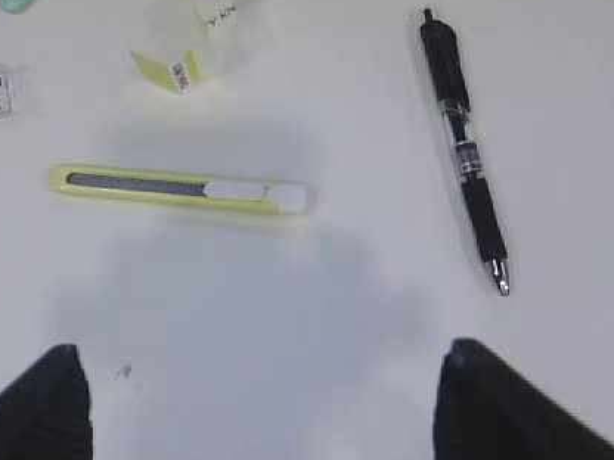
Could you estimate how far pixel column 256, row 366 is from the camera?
32.9 cm.
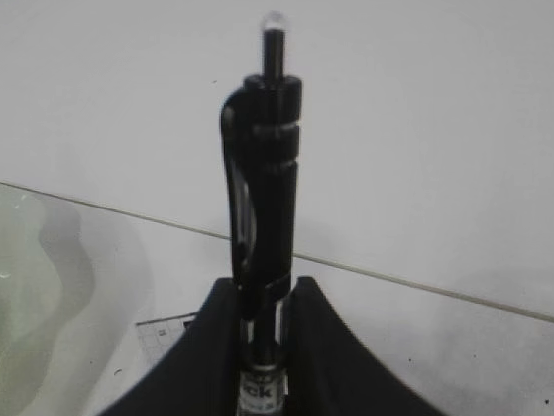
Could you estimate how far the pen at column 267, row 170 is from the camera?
9.5 cm.
